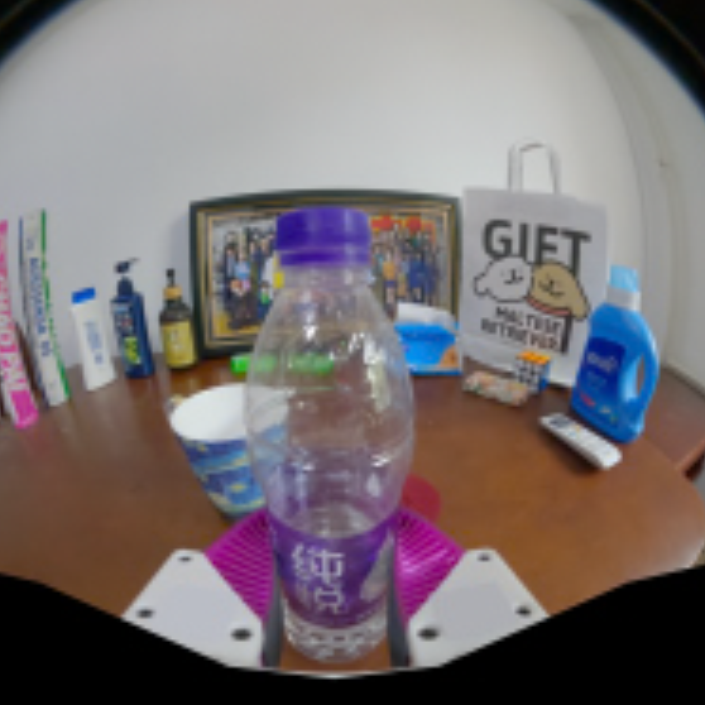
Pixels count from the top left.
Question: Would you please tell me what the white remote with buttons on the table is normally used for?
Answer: It is normally used to control a device, such as an air conditioner or a television, from a distance.

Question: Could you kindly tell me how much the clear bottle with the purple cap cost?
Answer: I'm sorry, but I can't tell what the bottle cost from the photo.

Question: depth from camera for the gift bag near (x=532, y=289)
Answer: About 528 mm.

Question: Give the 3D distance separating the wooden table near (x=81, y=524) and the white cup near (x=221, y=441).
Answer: About 223 mm.

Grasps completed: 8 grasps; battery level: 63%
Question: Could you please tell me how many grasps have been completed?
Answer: So far, 8 grasps have been completed.

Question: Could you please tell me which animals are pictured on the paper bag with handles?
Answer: Two cartoon dogs

